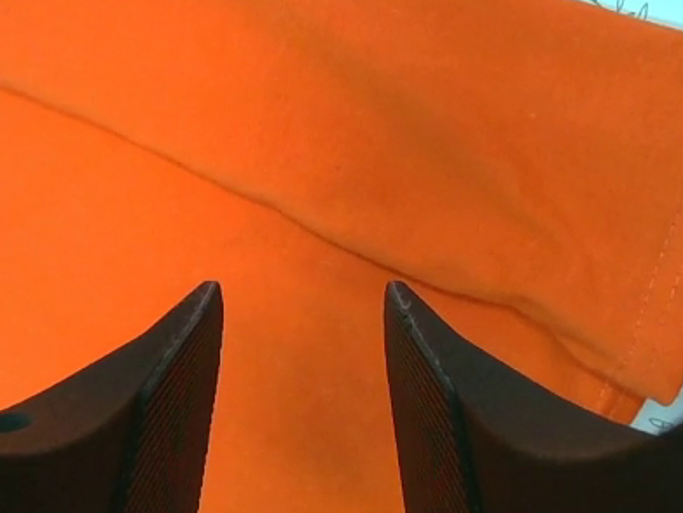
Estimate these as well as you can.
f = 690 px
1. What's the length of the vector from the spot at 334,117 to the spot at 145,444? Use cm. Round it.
15
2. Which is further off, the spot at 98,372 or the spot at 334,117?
spot at 334,117
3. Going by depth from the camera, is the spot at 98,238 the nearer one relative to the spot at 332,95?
Nope.
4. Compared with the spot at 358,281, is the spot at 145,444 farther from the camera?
Nope.
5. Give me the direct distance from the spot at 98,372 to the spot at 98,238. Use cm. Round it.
16
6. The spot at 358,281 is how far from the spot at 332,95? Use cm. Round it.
6
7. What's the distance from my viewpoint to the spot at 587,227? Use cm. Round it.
20
